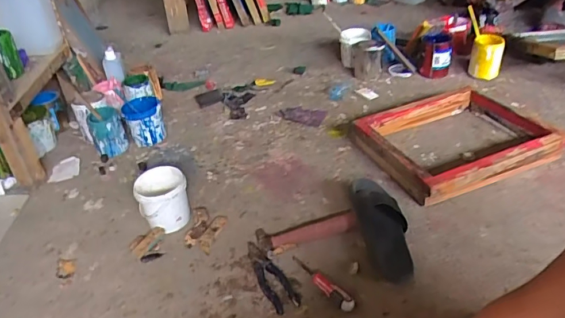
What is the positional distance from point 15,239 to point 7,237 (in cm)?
1.9

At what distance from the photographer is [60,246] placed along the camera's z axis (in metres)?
1.047

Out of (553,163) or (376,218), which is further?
(553,163)

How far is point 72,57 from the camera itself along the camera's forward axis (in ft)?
4.612

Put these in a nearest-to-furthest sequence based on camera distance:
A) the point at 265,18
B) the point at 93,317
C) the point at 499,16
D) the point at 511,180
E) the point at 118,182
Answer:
the point at 93,317 → the point at 511,180 → the point at 118,182 → the point at 499,16 → the point at 265,18

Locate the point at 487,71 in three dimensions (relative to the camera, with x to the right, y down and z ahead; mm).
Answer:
(656, -281, 1453)

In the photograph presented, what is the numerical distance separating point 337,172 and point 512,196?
0.418 metres

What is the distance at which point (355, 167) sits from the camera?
1184 mm

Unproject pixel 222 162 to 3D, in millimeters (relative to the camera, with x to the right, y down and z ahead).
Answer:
(-169, 9, 1268)

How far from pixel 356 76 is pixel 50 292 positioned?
113.8cm

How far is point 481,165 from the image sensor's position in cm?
105.3

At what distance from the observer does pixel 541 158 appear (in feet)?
3.643

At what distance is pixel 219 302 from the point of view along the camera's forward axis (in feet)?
2.990

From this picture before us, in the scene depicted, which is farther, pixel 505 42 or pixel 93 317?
pixel 505 42

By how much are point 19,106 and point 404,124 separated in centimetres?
104.2

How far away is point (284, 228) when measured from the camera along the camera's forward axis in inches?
41.24

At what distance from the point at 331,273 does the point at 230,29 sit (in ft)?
4.275

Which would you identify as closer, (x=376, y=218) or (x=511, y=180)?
(x=376, y=218)

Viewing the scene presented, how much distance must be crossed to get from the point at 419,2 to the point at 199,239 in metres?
1.523

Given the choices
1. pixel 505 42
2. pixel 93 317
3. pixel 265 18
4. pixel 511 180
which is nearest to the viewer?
pixel 93 317

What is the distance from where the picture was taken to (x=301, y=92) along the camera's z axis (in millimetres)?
1505

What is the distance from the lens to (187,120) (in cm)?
141.7

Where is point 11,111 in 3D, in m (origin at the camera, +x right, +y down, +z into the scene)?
(-0.681, -0.120, 1.105)
